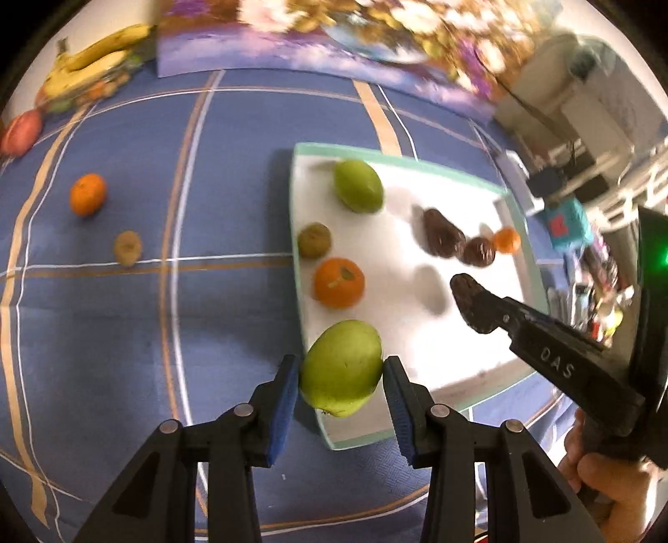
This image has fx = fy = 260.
To place a cup beside the green mango-like fruit located at column 340, row 355 on the side away from the small brown fruit located at column 127, row 249, should it go right or left of the green mango-like fruit located at column 340, row 355 in the image?
right
If the small orange located at column 506, row 241 slid into the green mango-like fruit located at column 340, row 355, which way would the green mango-like fruit located at column 340, row 355 get knocked from the camera's view, left or right?
left
If the robot kept only the right half of the image, would the small brown fruit located at column 127, row 249 still be visible?
no
If the camera's view of one object were obstructed by the other after lining them up, which would be getting obstructed, the small orange located at column 506, row 241 or the green mango-like fruit located at column 340, row 355?
the small orange
Which direction should the small orange located at column 506, row 241 be pushed, away from the camera or toward the camera, so it ends up the same distance from the lens as the green mango-like fruit located at column 340, row 355?
toward the camera
